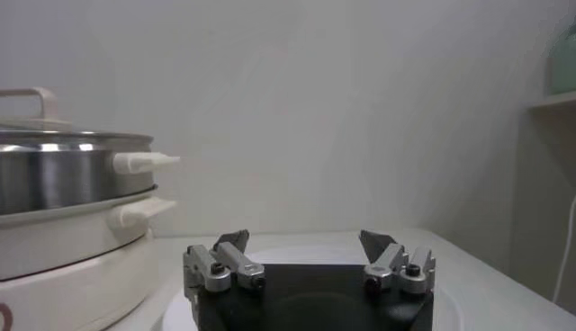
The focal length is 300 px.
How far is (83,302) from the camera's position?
29.8 cm

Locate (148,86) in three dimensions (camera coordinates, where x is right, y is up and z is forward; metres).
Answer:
(-0.325, 0.183, 0.669)

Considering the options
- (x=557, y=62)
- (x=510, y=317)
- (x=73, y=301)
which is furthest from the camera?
(x=557, y=62)

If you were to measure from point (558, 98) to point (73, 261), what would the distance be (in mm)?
837

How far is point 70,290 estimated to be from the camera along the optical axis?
0.289 m

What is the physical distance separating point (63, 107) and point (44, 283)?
1.810 feet

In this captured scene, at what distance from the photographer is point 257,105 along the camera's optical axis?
0.670 meters

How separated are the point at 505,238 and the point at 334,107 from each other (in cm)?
51.8

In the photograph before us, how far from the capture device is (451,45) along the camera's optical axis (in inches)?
25.59

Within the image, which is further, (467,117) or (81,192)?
(467,117)

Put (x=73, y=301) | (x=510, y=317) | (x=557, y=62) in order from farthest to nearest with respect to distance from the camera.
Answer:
(x=557, y=62), (x=510, y=317), (x=73, y=301)

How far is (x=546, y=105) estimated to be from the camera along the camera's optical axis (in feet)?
2.051

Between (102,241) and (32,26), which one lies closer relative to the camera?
(102,241)

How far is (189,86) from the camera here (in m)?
0.670

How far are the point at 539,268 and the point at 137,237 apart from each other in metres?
0.878

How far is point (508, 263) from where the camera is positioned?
0.707 meters

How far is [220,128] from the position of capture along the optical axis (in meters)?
0.676

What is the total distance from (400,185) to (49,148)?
0.634 metres

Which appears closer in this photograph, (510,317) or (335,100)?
(510,317)

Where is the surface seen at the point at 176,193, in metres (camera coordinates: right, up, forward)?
(-0.266, -0.063, 0.683)

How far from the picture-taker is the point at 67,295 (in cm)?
28.8

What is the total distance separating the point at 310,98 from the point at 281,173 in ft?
0.597

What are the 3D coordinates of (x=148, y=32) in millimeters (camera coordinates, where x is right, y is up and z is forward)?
(-322, 301, 658)
